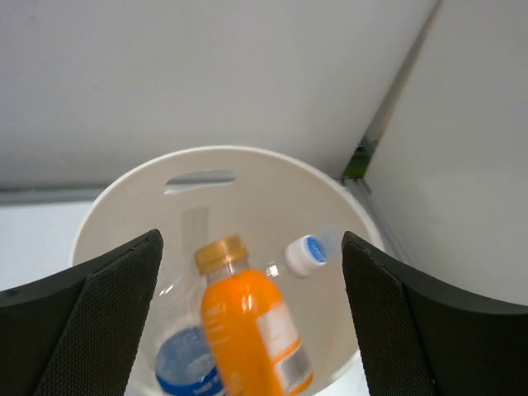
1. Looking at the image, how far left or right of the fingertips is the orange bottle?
Measured sideways from the fingers, the position of the orange bottle is 3 mm to the right.
